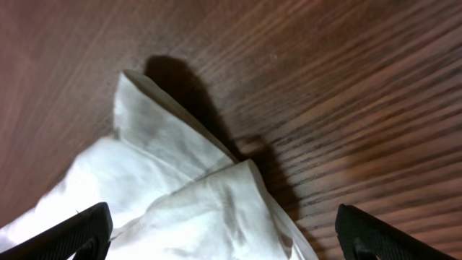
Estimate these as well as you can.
**Question:** How distant is the cloth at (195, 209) from the gripper fingertips? Tell me briefly.
**Answer:** That's about 3.5 cm.

